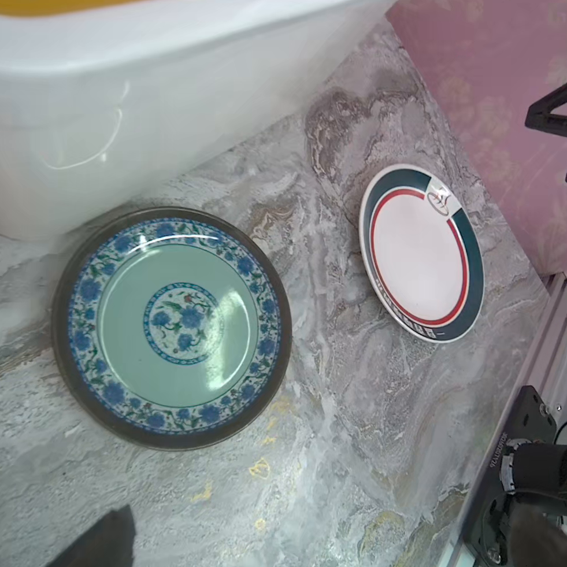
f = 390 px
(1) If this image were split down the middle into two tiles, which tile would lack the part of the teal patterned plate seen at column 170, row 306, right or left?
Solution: right
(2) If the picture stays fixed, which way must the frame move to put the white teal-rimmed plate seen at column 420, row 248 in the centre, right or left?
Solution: right
